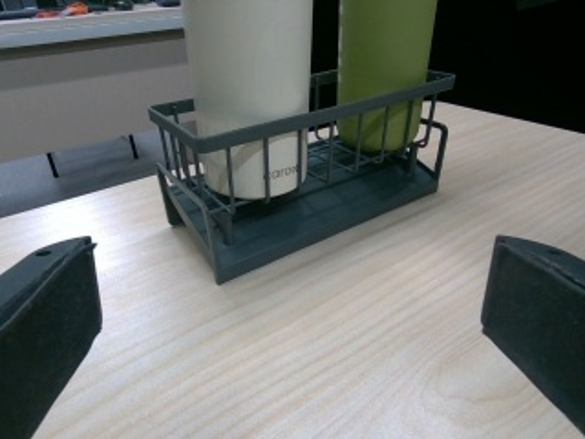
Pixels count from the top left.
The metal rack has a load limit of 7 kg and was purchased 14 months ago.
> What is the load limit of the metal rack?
7 kg
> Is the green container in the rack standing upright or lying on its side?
The green container is standing upright.
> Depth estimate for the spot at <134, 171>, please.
2.052 metres
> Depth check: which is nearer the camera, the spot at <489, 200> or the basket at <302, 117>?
The basket at <302, 117>
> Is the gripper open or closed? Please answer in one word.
Open
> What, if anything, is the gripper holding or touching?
The gripper is not holding or touching anything.
